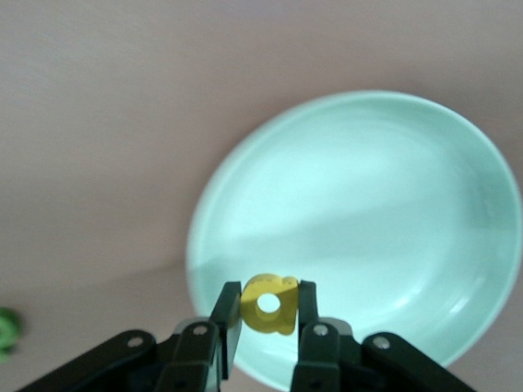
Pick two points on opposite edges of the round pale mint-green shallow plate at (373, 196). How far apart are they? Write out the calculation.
Real span ≈ 19.7 cm
Edge pixels: (208, 183), (522, 250)
Apparent span = √((522 - 208)² + (250 - 183)²) = 321 px
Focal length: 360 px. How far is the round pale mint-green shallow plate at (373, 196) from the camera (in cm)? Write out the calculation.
Distance = focal length · real span / apparent span = 360 · 19.7 / 321 = 22.1 cm
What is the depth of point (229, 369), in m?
0.132
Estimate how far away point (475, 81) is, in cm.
21.4
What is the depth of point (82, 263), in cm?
21.6
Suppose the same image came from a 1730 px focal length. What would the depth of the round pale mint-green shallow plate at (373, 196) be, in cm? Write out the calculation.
Distance = focal length · real span / apparent span = 1730 · 19.7 / 321 = 106.2 cm
